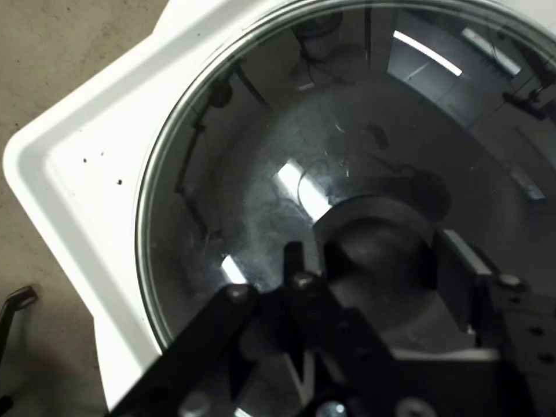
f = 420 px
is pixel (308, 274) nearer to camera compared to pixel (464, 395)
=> No
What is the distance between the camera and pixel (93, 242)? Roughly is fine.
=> That's 375 mm.
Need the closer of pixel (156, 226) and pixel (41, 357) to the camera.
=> Pixel (156, 226) is closer to the camera.
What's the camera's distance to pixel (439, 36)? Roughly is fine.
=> It's 220 mm away.
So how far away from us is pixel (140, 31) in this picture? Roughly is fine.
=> It's roughly 1037 mm from the lens.
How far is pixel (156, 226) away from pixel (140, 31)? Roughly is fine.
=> 949 mm or so.
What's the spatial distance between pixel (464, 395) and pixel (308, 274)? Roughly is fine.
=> Looks like 54 mm.
